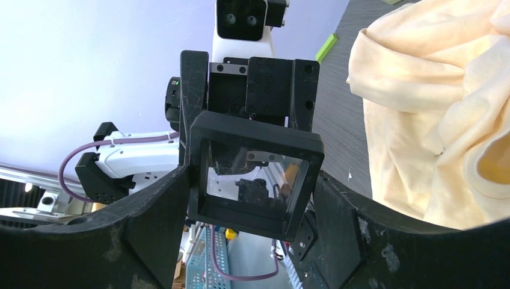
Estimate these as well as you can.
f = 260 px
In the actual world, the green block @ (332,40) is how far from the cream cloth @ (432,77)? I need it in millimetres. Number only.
388
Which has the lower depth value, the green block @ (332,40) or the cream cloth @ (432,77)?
cream cloth
